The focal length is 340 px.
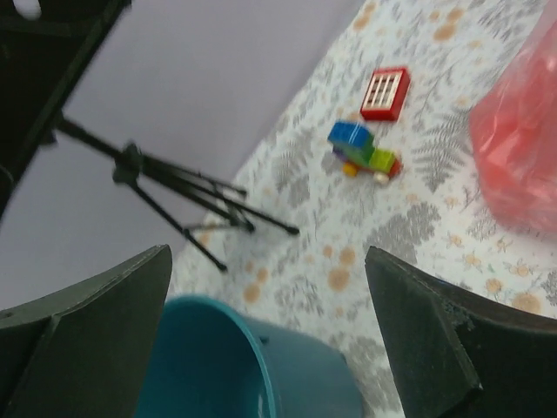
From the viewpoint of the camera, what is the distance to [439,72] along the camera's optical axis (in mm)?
606

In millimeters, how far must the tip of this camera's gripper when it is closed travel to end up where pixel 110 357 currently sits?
74

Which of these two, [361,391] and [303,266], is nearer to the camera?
[361,391]

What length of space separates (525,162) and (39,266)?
820 mm

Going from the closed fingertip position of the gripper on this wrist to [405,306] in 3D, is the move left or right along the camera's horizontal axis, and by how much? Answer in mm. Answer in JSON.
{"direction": "right", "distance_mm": 43}

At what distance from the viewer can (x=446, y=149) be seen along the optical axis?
548 millimetres

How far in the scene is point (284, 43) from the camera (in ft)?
2.423

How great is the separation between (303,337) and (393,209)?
260 mm

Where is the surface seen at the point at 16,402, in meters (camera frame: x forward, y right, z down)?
(0.063, -0.048, 0.036)

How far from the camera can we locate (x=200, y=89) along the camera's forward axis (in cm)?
68.0

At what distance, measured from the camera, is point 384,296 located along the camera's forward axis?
12.5cm

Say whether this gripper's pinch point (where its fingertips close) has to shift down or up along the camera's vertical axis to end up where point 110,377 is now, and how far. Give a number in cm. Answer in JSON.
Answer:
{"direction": "down", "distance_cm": 2.8}

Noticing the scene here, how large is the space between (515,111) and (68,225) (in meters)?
0.754

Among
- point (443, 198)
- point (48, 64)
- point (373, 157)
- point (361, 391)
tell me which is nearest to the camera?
point (48, 64)

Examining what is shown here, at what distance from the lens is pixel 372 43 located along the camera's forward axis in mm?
721

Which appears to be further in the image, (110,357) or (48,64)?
(48,64)

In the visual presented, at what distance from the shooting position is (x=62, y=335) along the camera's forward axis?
72 millimetres

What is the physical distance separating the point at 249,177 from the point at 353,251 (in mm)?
319

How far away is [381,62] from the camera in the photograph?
0.690 m

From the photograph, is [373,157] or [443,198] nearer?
[443,198]

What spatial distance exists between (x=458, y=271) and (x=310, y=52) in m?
0.573

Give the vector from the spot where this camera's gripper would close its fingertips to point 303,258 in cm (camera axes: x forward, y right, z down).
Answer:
(47.8, 5.9, 6.6)

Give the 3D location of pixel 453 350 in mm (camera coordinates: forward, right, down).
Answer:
(78, 42, 32)

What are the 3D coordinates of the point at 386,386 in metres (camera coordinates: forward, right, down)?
(0.473, 0.161, 0.243)

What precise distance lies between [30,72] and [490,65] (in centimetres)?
65.0

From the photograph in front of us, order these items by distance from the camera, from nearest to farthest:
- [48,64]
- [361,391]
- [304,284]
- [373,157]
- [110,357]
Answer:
[110,357], [48,64], [361,391], [373,157], [304,284]

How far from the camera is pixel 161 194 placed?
2.414 feet
